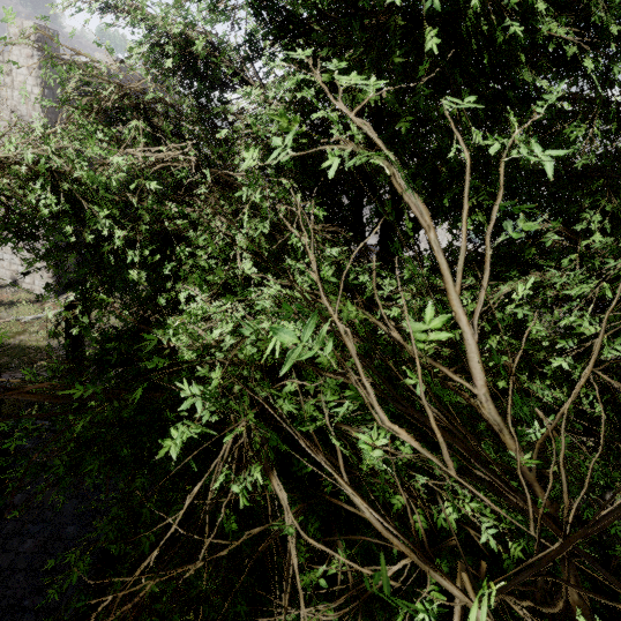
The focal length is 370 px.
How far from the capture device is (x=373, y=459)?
4.30 ft

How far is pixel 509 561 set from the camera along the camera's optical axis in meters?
1.37

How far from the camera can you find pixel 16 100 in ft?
51.7

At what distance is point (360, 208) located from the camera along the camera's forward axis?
540cm

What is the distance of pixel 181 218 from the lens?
359cm

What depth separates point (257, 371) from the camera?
5.27 feet

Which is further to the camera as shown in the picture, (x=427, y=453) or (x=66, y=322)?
(x=66, y=322)

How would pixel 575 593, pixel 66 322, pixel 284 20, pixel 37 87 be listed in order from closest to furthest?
pixel 575 593 < pixel 284 20 < pixel 66 322 < pixel 37 87

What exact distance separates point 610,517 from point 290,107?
4913mm

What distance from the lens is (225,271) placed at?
3.35 metres

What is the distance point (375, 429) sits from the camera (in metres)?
1.36

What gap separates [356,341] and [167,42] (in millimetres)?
4900

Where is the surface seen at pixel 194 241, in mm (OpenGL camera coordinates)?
(-1108, 654, -3476)

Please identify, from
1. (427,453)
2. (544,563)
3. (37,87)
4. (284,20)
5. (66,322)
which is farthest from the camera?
(37,87)

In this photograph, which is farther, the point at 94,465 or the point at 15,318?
the point at 15,318

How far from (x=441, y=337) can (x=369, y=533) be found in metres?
0.72

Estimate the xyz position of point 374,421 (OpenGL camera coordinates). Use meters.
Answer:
(0.24, -0.41, -1.38)

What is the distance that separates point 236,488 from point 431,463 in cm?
74

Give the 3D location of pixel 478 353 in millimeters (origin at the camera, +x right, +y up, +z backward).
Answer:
(514, -133, -1155)

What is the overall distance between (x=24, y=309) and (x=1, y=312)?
117 cm

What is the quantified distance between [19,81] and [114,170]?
18257 mm

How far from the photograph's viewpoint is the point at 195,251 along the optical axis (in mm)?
3411
